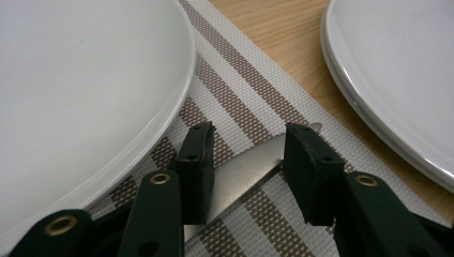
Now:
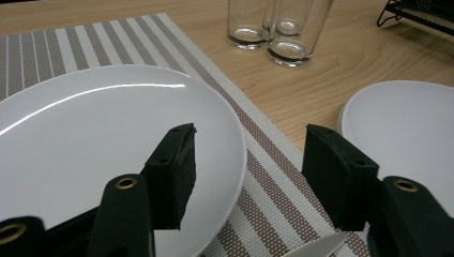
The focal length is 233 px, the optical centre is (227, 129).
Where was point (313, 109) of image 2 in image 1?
[291, 12]
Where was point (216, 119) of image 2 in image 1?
[159, 20]
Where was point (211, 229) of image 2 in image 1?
[137, 152]
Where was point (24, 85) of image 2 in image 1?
out of view
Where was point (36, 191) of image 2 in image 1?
out of view
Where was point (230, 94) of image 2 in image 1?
out of view
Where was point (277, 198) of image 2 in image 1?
[239, 115]
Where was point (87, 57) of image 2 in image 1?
out of view
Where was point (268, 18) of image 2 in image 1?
out of view
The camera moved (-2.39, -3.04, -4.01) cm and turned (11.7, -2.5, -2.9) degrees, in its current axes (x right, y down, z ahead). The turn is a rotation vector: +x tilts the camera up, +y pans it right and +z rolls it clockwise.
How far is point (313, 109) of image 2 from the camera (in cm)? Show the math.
In image 1: (291, 12)
Lens distortion: small
Corrected for the turn = (291, 12) rotated by (-11.7, 2.5, 2.9) degrees = (301, 69)
Shift in y = 69 - 109 = -40 px
Pixels from centre = 69 - 129 = -60 px
Depth = (focal length · move down - pixels from centre · move ahead) / shift = (233 · (-3.04) - (-60) · (-4.01)) / (-40) = (-708.32 - 240.6) / (-40) = -948.92 / (-40) = 23.7 cm
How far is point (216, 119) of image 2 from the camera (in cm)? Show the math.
In image 1: (159, 20)
Lens distortion: small
Corrected for the turn = (159, 20) rotated by (-11.7, 2.5, 2.9) degrees = (178, 72)
Shift in y = 72 - 119 = -47 px
Pixels from centre = 72 - 129 = -57 px
Depth = (focal length · move down - pixels from centre · move ahead) / shift = (233 · (-3.04) - (-57) · (-4.01)) / (-47) = (-708.32 - 228.57) / (-47) = -936.89 / (-47) = 19.9 cm
